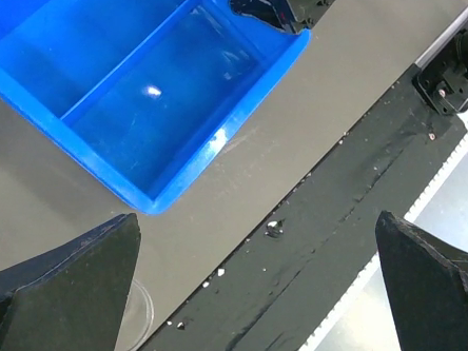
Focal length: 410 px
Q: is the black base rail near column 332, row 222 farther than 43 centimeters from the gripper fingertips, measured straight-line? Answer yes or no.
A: No.
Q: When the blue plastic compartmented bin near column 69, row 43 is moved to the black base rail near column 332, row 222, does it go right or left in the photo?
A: right
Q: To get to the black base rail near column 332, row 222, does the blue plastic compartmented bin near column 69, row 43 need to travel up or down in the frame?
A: down
